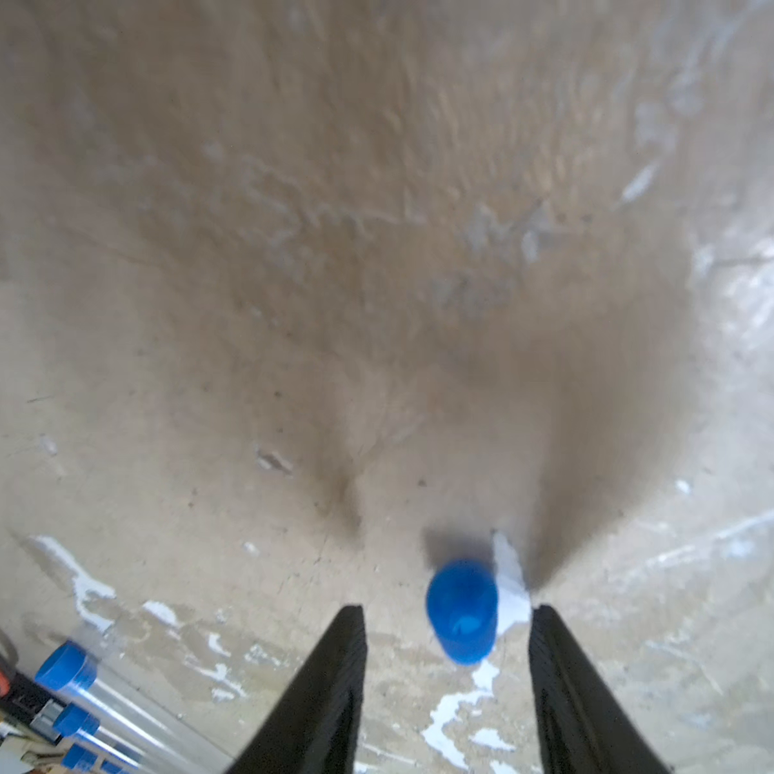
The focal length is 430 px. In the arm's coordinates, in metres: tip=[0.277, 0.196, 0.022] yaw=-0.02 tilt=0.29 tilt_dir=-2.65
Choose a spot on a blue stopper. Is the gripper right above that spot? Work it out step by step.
Blue stopper: at (462, 595)
Going straight down, the gripper lands at: (447, 632)
Error right in the image ≈ 0.002 m
Error up in the image ≈ 0.006 m
Image right, in the arm's axes = (cos(yaw), sin(yaw)) = (cos(-0.02), sin(-0.02)) = (1.000, -0.020)
Image up, in the arm's axes = (-sin(yaw), cos(yaw)) = (0.020, 1.000)
Move = error right × image right + error up × image up = 0.002 × (1.000, -0.020) + 0.006 × (0.020, 1.000) = (0.002, 0.006) m
Goal = tip + move = (0.277, 0.196) + (0.002, 0.006) = (0.279, 0.202) m
Length of the move = √(0.002² + 0.006²) = 0.006 m
Lined up (within 0.02 m)? 0.006 < 0.02, so yes
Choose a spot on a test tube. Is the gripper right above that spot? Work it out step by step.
Test tube: at (144, 727)
Going straight down, the gripper lands at: (447, 632)
Error right in the image ≈ -0.193 m
Error up in the image ≈ -0.214 m
Image right, in the arm's axes = (cos(yaw), sin(yaw)) = (cos(-0.02), sin(-0.02)) = (1.000, -0.020)
Image up, in the arm's axes = (-sin(yaw), cos(yaw)) = (0.020, 1.000)
Move = error right × image right + error up × image up = -0.193 × (1.000, -0.020) + (-0.214) × (0.020, 1.000) = (-0.197, -0.210) m
Goal = tip + move = (0.277, 0.196) + (-0.197, -0.210) = (0.080, -0.014) m
Length of the move = √((-0.197)² + (-0.210)²) = 0.288 m
Lined up (within 0.02 m)? 0.288 ≥ 0.02, so no
